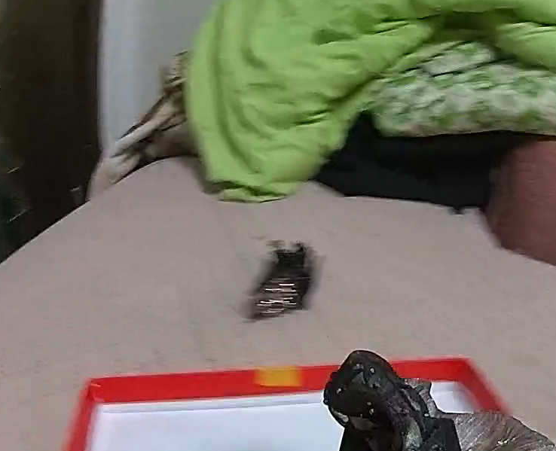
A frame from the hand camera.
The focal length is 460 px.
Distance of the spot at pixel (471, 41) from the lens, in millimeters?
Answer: 614 mm
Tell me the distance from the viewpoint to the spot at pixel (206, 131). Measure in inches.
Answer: 24.6 in
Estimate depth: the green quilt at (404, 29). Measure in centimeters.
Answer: 60.8 cm
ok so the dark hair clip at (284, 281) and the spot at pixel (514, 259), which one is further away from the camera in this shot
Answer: the spot at pixel (514, 259)
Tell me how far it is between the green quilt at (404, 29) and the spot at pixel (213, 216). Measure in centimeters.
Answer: 36.7 cm
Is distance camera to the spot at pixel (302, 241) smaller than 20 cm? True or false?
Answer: false
